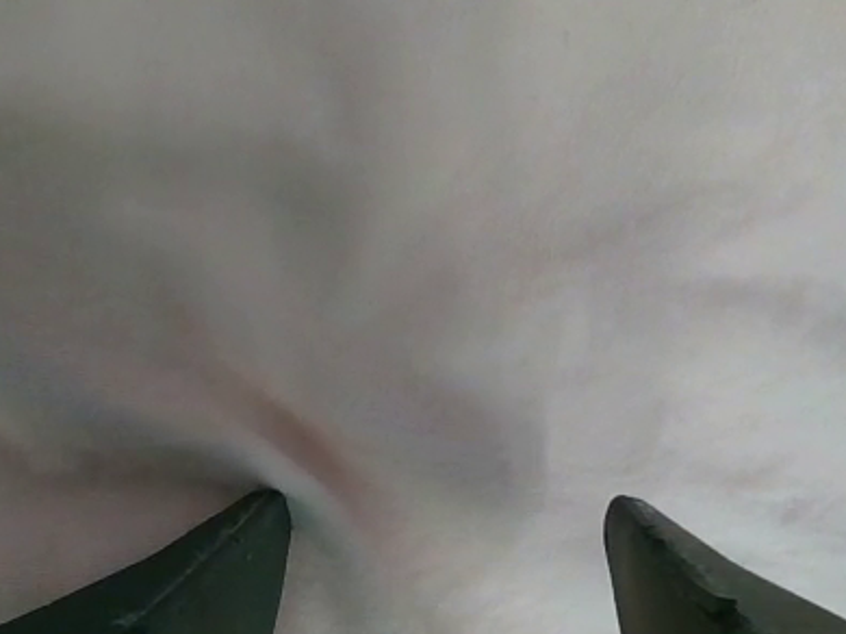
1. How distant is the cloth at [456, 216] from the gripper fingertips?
0.054 m
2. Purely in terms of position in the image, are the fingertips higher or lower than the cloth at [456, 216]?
lower
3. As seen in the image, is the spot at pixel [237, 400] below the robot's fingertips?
no
